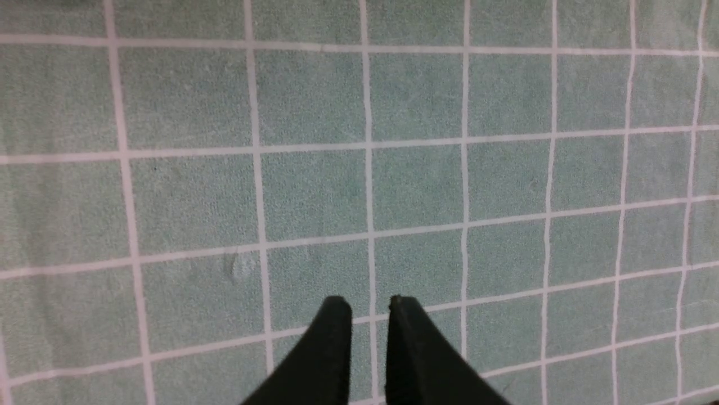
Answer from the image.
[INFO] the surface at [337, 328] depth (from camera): 3.8 in
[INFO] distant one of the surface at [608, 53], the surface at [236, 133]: the surface at [608, 53]
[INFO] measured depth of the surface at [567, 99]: 9.7 in
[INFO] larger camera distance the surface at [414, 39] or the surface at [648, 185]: the surface at [648, 185]
